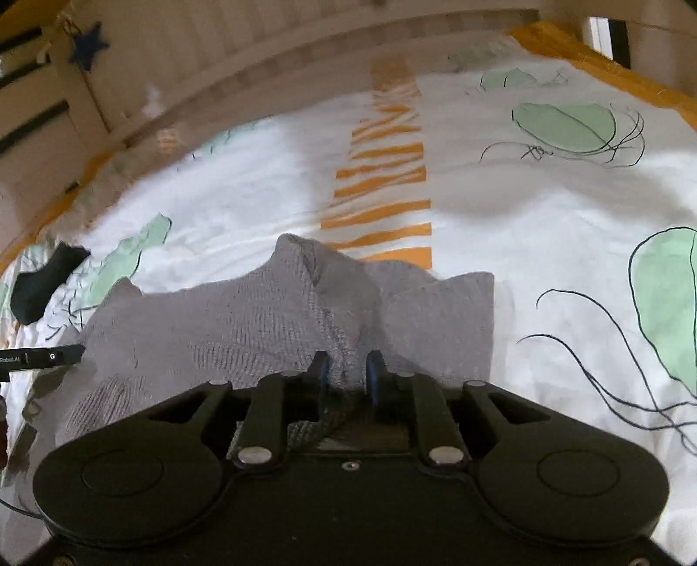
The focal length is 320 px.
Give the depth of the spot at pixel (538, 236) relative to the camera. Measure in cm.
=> 18.1
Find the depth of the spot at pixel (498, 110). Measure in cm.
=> 34.5
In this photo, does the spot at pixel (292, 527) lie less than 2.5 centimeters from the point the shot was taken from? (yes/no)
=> no
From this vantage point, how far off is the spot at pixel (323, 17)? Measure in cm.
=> 76.8
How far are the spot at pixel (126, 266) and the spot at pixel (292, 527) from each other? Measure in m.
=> 0.486
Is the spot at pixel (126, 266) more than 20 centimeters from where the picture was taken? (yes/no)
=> yes
